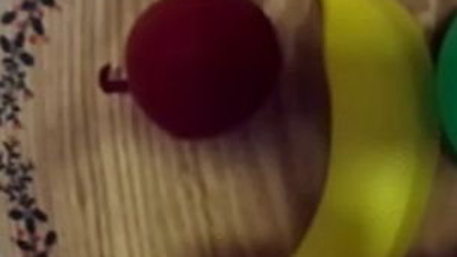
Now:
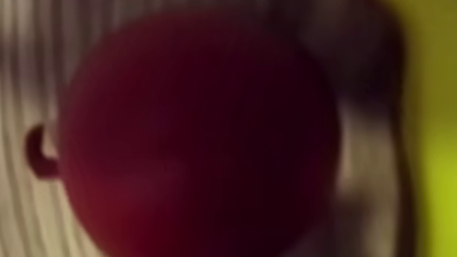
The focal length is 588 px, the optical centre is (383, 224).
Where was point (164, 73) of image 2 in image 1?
[183, 9]
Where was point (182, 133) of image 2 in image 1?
[191, 36]
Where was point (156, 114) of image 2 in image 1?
[179, 27]
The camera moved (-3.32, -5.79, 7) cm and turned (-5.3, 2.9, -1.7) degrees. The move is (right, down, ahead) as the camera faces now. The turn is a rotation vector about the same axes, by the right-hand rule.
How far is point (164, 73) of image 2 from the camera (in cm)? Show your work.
In image 1: (183, 9)
Lens distortion: too large to triangulate
Depth by eye ≈ 7.8 cm
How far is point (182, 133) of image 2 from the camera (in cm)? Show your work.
In image 1: (191, 36)
Lens distortion: too large to triangulate
Depth by eye ≈ 7.9 cm
